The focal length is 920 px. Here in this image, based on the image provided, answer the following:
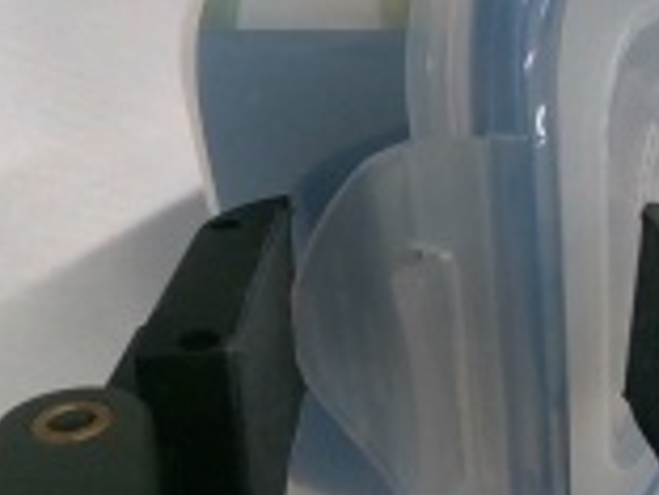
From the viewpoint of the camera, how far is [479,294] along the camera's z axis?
0.333 ft

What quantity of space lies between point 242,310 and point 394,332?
0.030 m

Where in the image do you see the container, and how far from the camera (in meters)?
(610, 112), 0.115 meters

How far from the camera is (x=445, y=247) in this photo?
0.337 ft

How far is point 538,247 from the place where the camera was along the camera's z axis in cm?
9.9

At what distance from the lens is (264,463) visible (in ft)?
0.290

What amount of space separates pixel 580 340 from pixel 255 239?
1.64 inches

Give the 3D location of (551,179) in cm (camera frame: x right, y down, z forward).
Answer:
(2.4, -0.7, 9.9)

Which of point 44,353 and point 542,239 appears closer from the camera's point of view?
point 542,239

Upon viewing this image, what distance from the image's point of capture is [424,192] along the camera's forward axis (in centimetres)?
10.2

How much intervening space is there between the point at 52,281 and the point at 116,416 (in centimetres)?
6.6

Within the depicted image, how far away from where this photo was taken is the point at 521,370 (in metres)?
0.102

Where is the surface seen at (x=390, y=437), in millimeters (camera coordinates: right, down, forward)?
(8, 26, 123)

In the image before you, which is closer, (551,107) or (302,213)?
(551,107)

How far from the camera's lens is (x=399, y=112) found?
0.365 feet

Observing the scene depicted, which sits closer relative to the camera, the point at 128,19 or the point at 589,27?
the point at 589,27

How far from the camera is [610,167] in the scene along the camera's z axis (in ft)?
0.387
